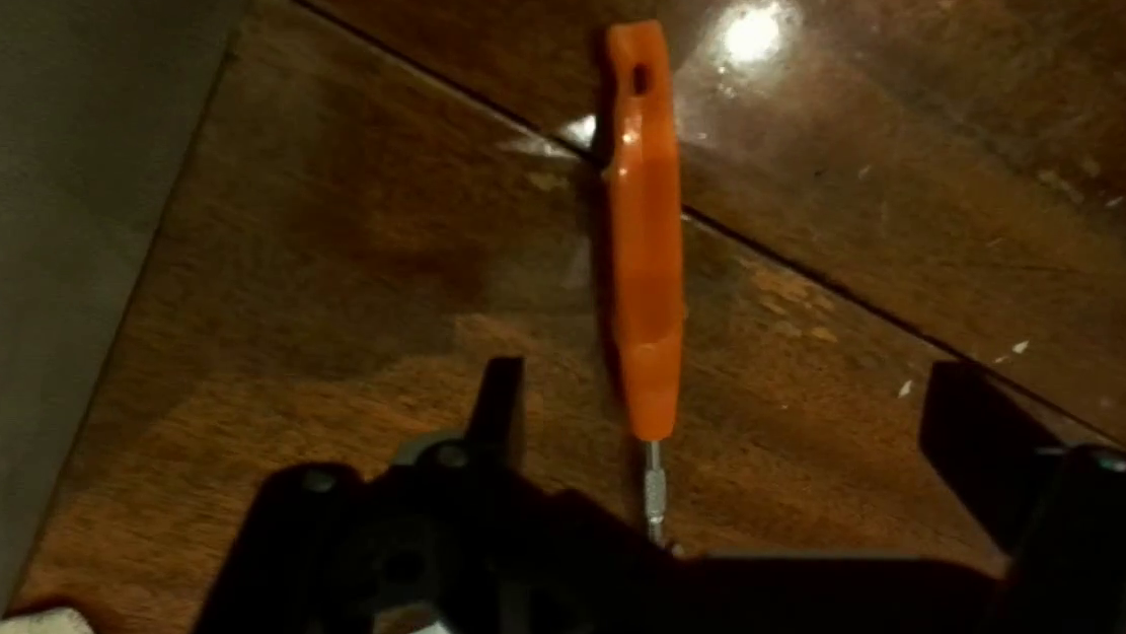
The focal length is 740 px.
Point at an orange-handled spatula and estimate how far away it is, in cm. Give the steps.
Position in the image: (647, 262)
Edge pixels: (610, 284), (684, 281)
Size in pixels = √((684 - 610)² + (284 - 281)²) = 74 px
Actual size ≈ 1.8 cm
Distance = focal length · actual size / size in pixels = 740 · 1.8 / 74 = 18.0 cm
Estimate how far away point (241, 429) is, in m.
0.18
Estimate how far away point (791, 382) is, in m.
0.22
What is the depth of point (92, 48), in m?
0.77
